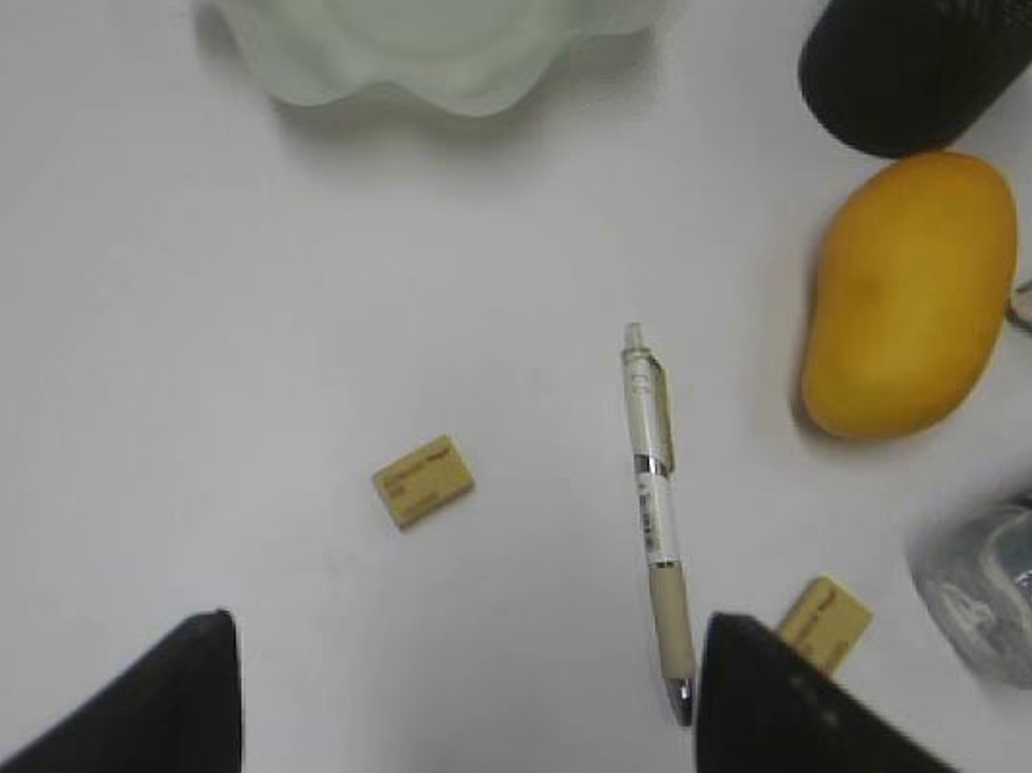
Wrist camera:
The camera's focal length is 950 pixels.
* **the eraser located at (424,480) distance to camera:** 0.34 meters
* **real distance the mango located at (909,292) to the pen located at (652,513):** 0.11 meters
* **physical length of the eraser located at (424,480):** 0.03 meters
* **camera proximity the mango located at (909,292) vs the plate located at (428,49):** The mango
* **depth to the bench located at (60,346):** 0.36 meters
